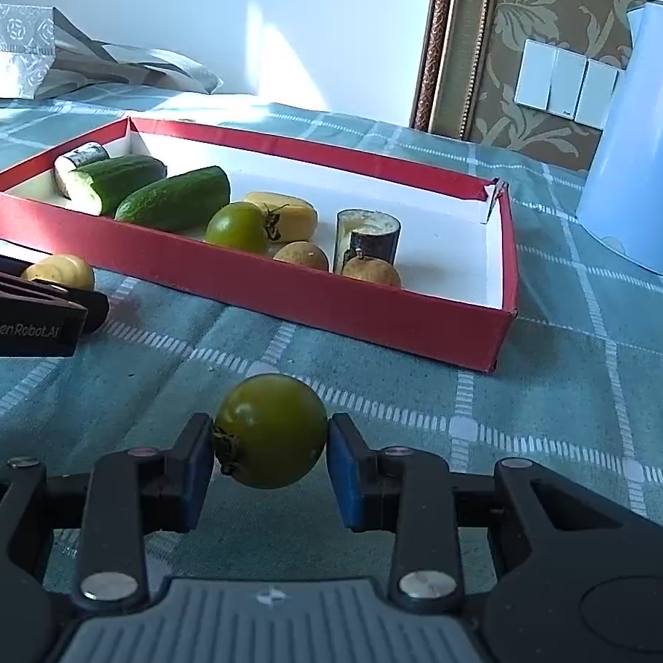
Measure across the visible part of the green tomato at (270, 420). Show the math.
Real size: about 3.1 cm
Opposite edges: (270, 373), (270, 489)
Size in pixels = 489 - 373 = 116 px
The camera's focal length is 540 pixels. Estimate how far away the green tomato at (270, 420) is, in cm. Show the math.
Depth = focal length * real size / size in pixels = 540 * 3.1 / 116 = 14.4 cm
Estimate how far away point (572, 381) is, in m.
0.248
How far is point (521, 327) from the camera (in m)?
0.285
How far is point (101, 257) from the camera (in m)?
0.289
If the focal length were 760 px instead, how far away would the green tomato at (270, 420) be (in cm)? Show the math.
Depth = focal length * real size / size in pixels = 760 * 3.1 / 116 = 20.3 cm
